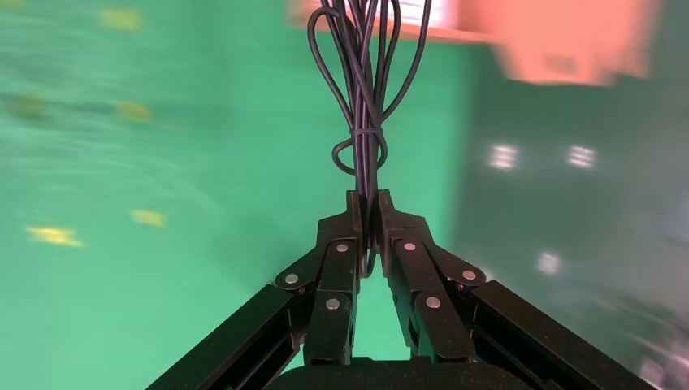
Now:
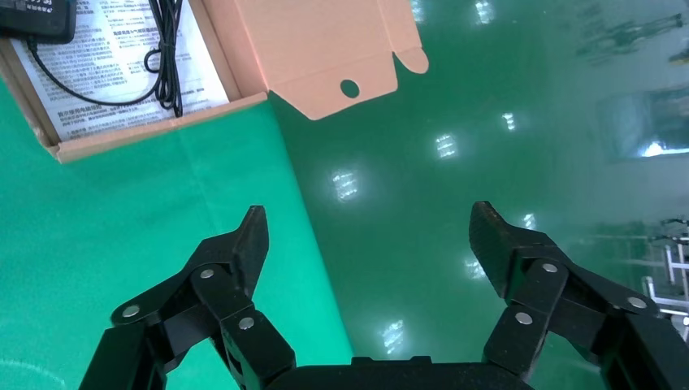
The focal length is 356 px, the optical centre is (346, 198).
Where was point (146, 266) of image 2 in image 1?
[308, 162]
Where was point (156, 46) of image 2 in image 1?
out of view
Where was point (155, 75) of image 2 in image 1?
out of view
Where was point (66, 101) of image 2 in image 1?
out of view
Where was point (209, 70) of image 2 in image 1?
out of view
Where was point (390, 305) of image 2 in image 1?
hidden
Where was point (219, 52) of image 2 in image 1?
out of view
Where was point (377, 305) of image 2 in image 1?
hidden
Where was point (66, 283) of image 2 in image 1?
[246, 150]
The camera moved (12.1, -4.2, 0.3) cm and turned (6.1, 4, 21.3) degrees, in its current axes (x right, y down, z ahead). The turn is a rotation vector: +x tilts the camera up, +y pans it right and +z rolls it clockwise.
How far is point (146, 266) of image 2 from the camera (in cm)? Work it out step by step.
In image 1: (308, 162)
Lens distortion: small
Corrected for the turn = (308, 162) rotated by (-6.1, -4, -21.3) degrees = (280, 220)
Parallax in x = 280 - 146 = 134 px
Pixels from centre = 280 - 346 = -66 px
Depth = (focal length · move right - pixels from centre · move ahead) / parallax = (356 · 12.1 - (-66) · 0.3) / 134 = (4307.6 - (-19.8)) / 134 = 4327.4 / 134 = 32.3 cm
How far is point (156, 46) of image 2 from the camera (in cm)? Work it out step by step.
In image 1: out of view, so can't triangulate
Depth by eye ≈ 33.2 cm
